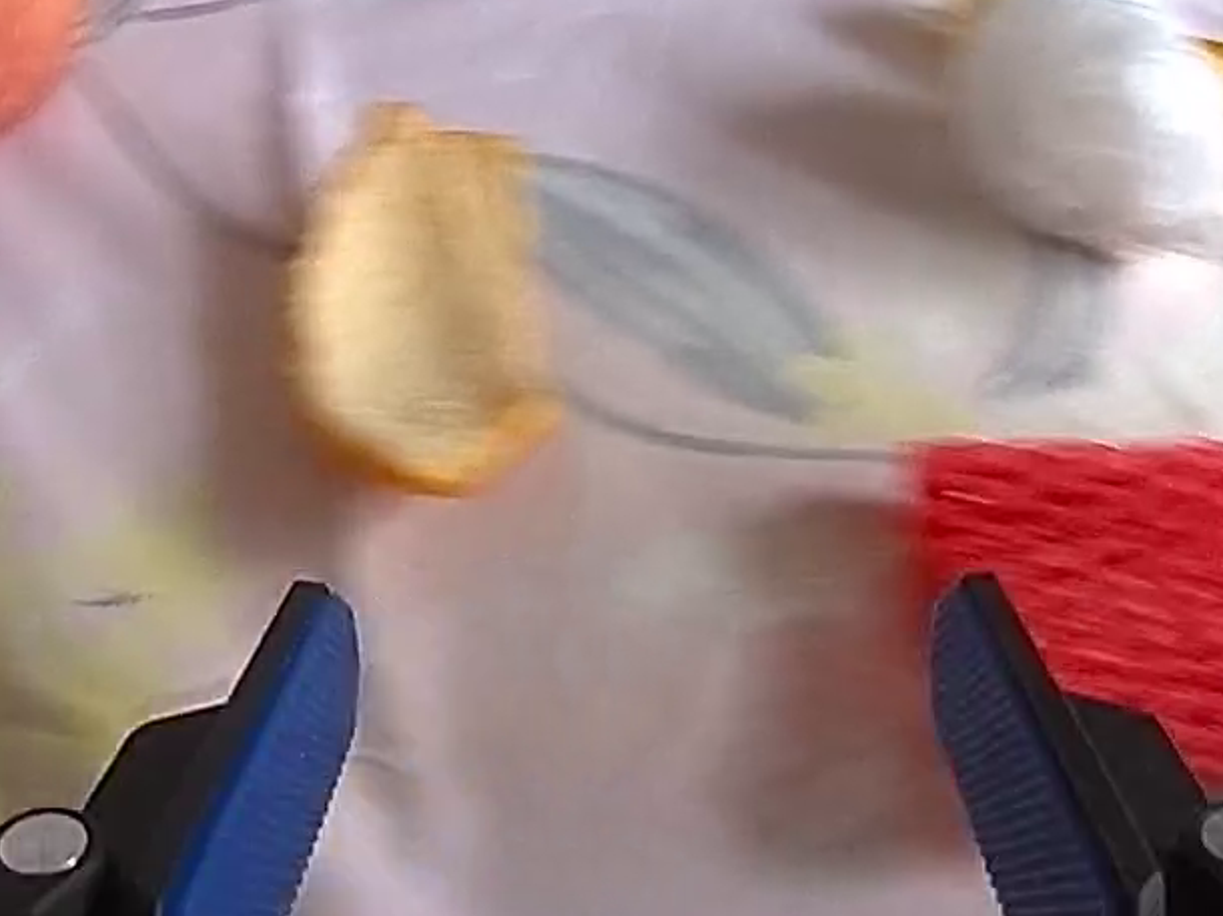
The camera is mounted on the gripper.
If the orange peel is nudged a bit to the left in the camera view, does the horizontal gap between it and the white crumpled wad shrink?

No

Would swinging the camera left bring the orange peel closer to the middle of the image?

Yes

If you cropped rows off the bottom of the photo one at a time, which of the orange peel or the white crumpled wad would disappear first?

The orange peel

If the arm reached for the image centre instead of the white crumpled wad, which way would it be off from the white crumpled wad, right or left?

Left

